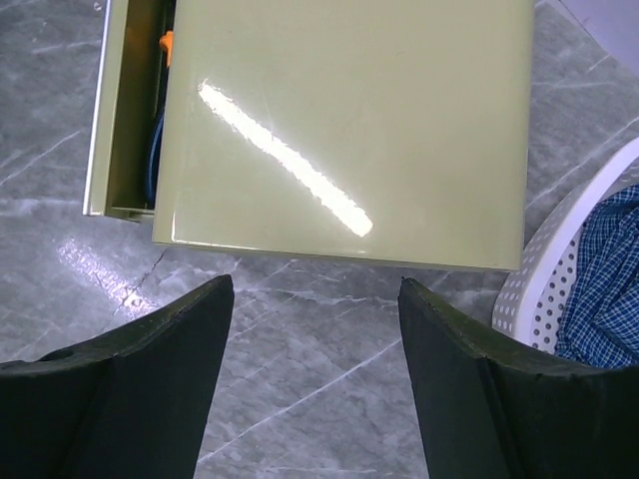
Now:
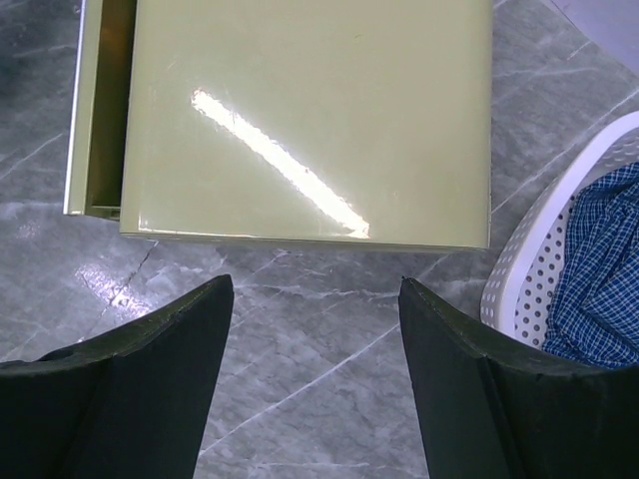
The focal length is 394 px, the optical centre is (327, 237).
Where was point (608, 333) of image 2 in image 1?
[618, 348]
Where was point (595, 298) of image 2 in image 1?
[608, 313]
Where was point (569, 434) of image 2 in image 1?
on the gripper
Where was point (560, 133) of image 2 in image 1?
[576, 146]
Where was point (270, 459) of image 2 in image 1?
[278, 463]
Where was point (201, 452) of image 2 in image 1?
[207, 454]
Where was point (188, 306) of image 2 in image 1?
on the gripper
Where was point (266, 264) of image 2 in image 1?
[280, 269]
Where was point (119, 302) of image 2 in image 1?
[132, 302]
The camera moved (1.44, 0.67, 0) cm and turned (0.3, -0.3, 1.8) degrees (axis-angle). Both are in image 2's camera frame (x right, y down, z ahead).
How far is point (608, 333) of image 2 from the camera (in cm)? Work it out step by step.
Same point in image 1: (618, 348)
Lens distortion: small
Corrected for the turn = (618, 348) rotated by (-0.3, 0.3, -1.8) degrees = (625, 341)
Disparity in x = 625 − 608 = 17 px
Pixels from centre = 625 − 327 = 298 px
Depth = (focal length × move right − pixels from centre × move ahead) / disparity = (394 × 1.44 − 298 × 0) / 17 = (567.36 − 0) / 17 = 567.36 / 17 = 33.4 cm
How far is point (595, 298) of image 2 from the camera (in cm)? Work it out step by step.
Same point in image 1: (608, 313)
Lens distortion: small
Corrected for the turn = (608, 313) rotated by (-0.3, 0.3, -1.8) degrees = (614, 306)
Disparity in x = 614 − 595 = 19 px
Pixels from centre = 614 − 327 = 287 px
Depth = (focal length × move right − pixels from centre × move ahead) / disparity = (394 × 1.44 − 287 × 0) / 19 = (567.36 − 0) / 19 = 567.36 / 19 = 29.9 cm
